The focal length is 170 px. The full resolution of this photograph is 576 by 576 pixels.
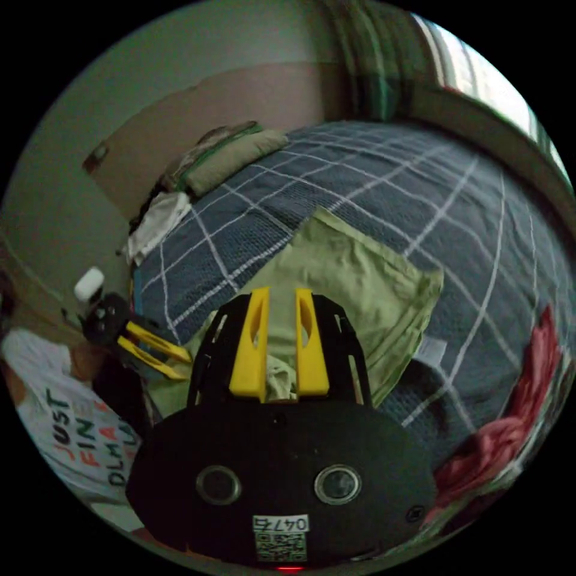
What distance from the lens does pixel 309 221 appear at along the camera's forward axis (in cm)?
40.8

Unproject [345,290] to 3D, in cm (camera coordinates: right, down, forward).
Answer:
(11.0, -0.2, 32.5)

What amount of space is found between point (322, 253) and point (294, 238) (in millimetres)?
86

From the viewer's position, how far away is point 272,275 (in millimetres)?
384

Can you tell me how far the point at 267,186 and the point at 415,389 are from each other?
0.759 metres

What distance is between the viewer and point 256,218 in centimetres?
50.8

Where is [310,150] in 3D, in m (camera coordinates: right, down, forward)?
(0.111, -0.749, 0.711)

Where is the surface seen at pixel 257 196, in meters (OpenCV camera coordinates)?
(-0.121, -0.359, 0.575)

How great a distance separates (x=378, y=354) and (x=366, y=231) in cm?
29.1

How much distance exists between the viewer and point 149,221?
0.630 meters

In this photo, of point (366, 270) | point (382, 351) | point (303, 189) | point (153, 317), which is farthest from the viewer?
point (303, 189)

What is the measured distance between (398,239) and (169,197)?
0.971 metres

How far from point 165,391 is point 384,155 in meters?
1.162

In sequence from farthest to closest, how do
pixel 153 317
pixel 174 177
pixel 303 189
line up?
pixel 174 177, pixel 303 189, pixel 153 317

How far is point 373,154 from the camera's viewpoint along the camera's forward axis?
573 mm

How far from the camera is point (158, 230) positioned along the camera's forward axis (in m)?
0.598

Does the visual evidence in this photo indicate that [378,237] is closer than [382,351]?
No

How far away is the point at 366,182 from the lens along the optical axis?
474mm

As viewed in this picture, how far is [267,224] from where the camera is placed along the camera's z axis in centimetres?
47.8

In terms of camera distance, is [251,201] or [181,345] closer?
[181,345]

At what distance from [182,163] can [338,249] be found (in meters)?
0.986

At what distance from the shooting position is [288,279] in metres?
0.371

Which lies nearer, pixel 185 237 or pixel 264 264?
pixel 264 264
